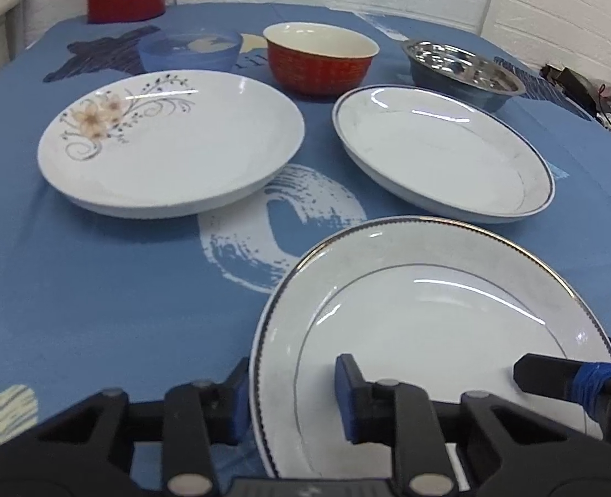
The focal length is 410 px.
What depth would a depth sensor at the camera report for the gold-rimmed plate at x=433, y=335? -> The gold-rimmed plate at x=433, y=335 sits about 7.3 inches away.
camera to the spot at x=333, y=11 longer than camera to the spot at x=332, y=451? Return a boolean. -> True
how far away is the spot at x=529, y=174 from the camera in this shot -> 11.7 inches from the camera.
